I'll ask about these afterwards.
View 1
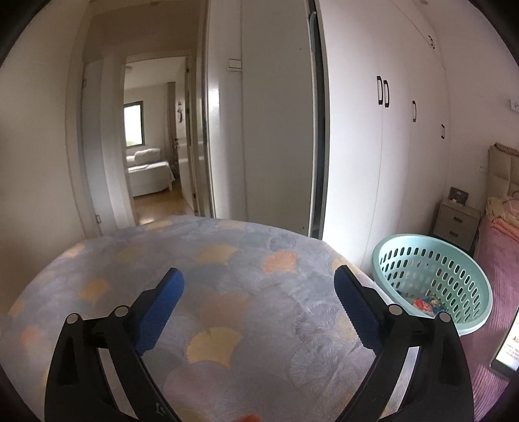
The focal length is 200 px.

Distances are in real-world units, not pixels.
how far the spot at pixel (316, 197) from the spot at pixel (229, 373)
The distance is about 55.1 centimetres.
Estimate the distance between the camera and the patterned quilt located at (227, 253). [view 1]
28.7 centimetres, roughly.
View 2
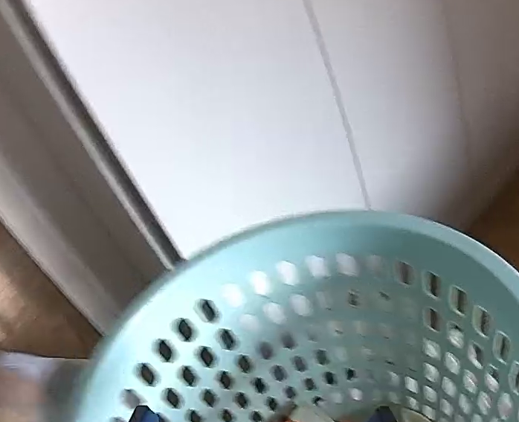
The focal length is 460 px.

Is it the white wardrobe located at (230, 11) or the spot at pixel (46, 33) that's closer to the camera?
Looks like the spot at pixel (46, 33).
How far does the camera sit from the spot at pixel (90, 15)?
Approximately 44.4 centimetres.
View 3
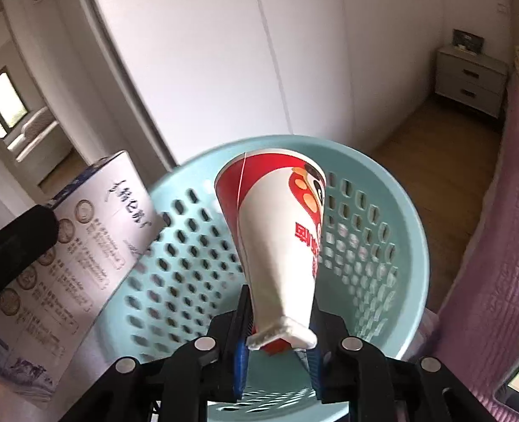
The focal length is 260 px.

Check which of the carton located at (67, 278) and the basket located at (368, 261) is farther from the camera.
It's the basket.
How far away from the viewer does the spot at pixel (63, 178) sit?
The depth is 244.1 centimetres.
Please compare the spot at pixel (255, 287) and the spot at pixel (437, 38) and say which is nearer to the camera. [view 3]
The spot at pixel (255, 287) is closer.
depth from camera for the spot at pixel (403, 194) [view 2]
I'd say 91.5 centimetres.
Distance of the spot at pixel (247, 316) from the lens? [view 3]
Depth: 8.9 centimetres.
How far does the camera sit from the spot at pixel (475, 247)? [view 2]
I'd estimate 22.8 centimetres.
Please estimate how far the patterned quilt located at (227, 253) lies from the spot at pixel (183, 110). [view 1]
About 242.2 centimetres.
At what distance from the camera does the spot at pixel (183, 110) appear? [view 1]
About 209.1 centimetres from the camera.
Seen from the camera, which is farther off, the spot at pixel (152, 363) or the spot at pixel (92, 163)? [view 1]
The spot at pixel (92, 163) is further away.
